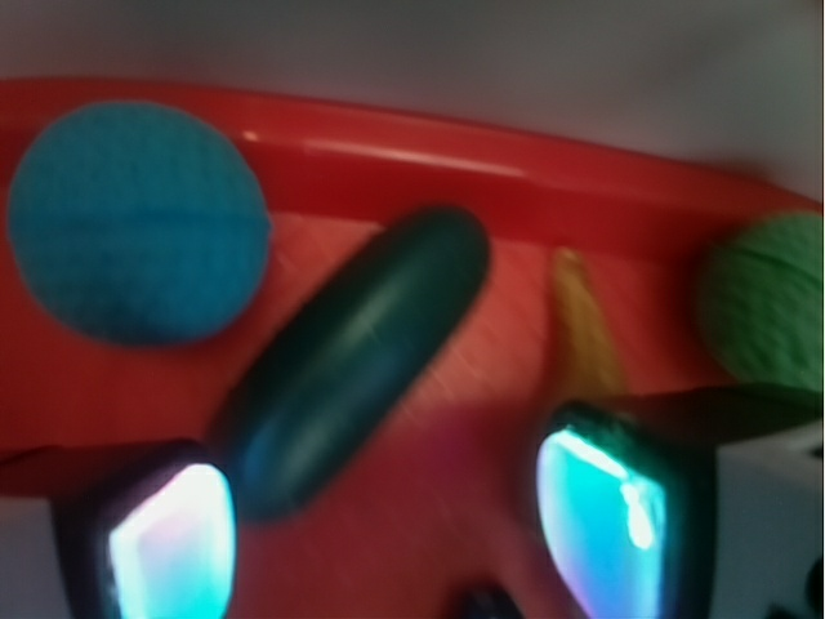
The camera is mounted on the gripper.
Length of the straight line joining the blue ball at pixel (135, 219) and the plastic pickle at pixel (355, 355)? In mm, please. 37 millimeters
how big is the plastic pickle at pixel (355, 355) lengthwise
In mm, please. 63 millimeters
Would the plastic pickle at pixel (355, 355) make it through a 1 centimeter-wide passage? no
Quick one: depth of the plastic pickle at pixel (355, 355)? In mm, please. 68 millimeters
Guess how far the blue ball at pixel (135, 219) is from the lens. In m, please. 0.055 meters
